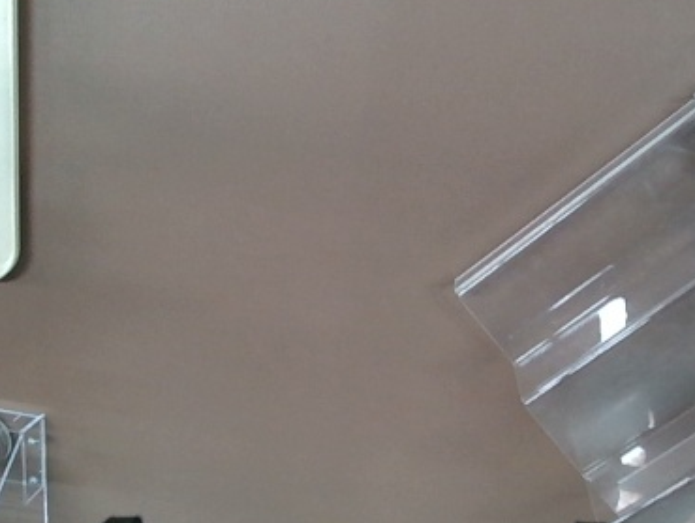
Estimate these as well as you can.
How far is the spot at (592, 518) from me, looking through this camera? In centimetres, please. 63.5 cm
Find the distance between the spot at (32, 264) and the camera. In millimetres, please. 656 mm
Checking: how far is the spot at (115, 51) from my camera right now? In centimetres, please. 58.8 cm
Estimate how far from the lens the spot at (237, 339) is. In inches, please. 25.3 in
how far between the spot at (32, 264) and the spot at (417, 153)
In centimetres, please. 33.8 cm
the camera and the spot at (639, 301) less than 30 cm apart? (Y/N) N
